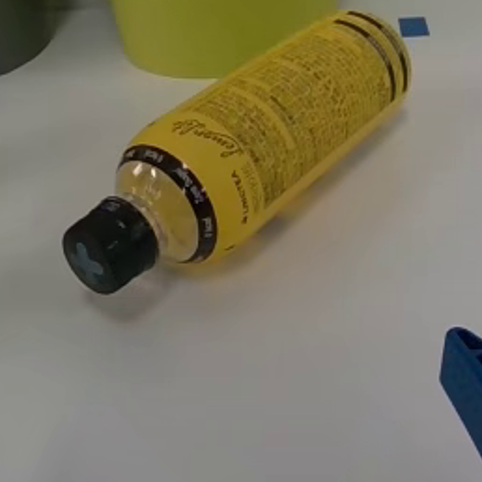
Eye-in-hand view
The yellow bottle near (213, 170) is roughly 6.0 cm across.
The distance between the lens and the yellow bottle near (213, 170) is 28.2 cm.
